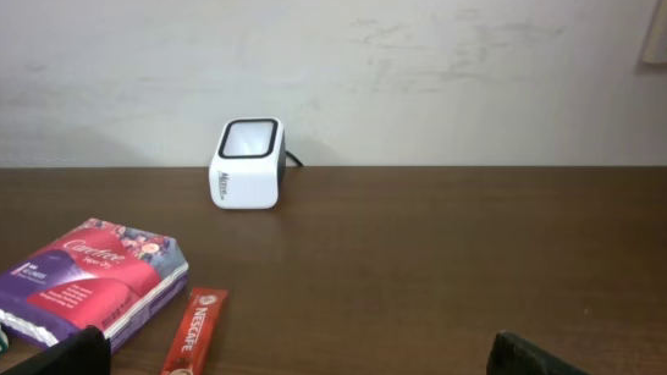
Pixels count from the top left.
Q: Distance of the red stick pack seen at (191,358) from the gripper fingertips? Roughly is fine.
A: around 24 centimetres
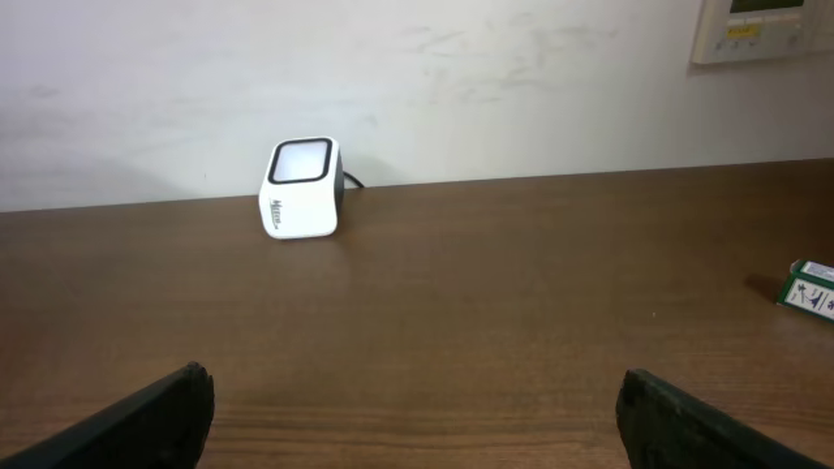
Q: Distance of the box seen at (805,295) from the gripper fingertips? Roughly is fine.
A: around 38 centimetres
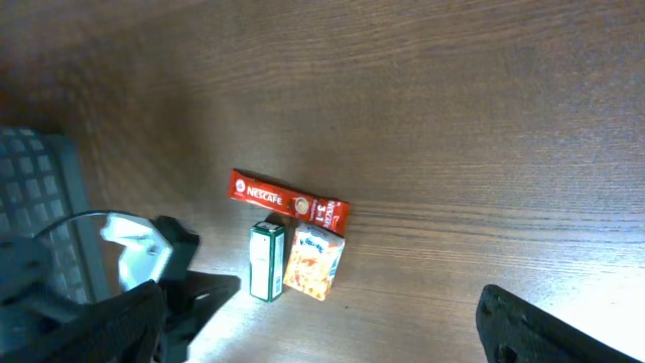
Q: Distance of the box seen at (267,232) from the gripper fingertips? Roughly is fine.
A: around 28 centimetres
